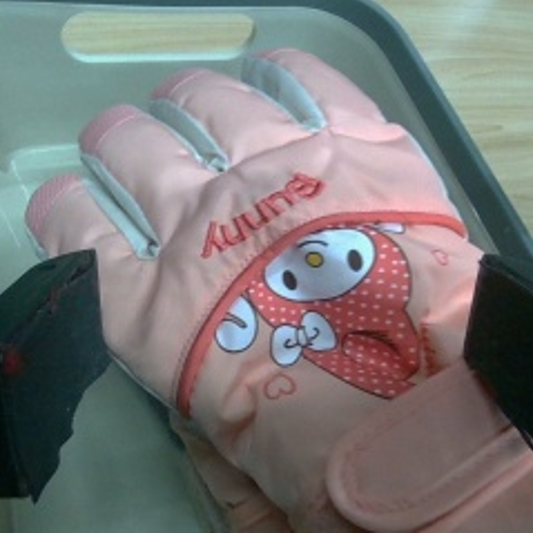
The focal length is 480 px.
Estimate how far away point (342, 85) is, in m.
0.135
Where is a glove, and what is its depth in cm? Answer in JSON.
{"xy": [255, 204], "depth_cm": 11.6}
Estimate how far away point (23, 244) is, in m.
0.211
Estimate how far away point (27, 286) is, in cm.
8.0
